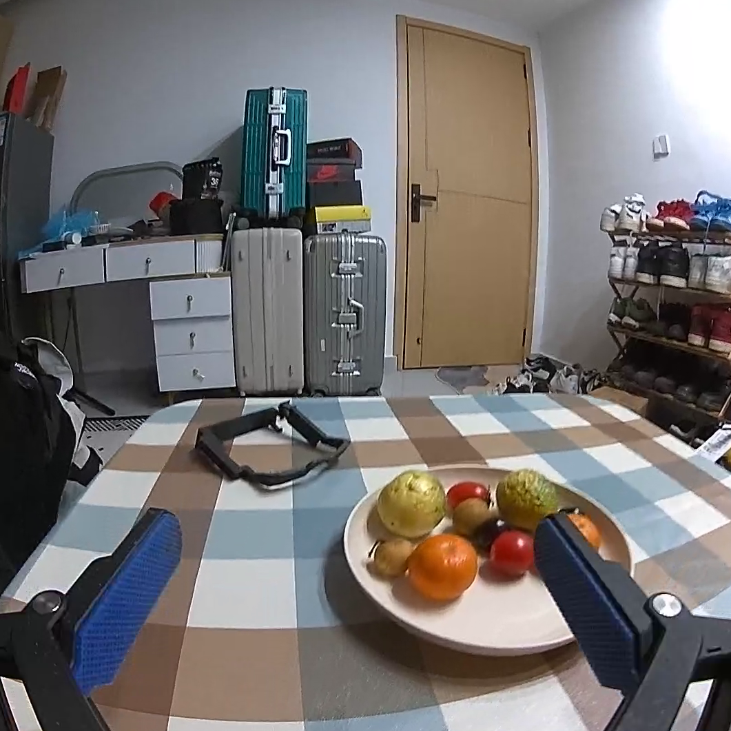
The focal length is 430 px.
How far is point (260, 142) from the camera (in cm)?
177.1
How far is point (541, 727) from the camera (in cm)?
15.8
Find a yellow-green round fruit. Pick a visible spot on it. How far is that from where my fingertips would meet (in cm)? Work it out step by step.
Where the fingertips would meet: at (356, 500), depth ≈ 13.1 cm
Yellow-green round fruit: at (411, 503), depth ≈ 31.2 cm
Ahead = object depth − fingertip depth = 31.2 − 13.1 = 18.1 cm
Right of the fingertips ≈ 4.1 cm
Down from the fingertips ≈ 5.1 cm
Total distance = √(ahead² + right² + down²) = √(18.1² + 4.1² + 5.1²) = 19.2 cm
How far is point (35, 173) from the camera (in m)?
1.534
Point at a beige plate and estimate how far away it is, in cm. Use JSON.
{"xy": [503, 618], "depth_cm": 24.2}
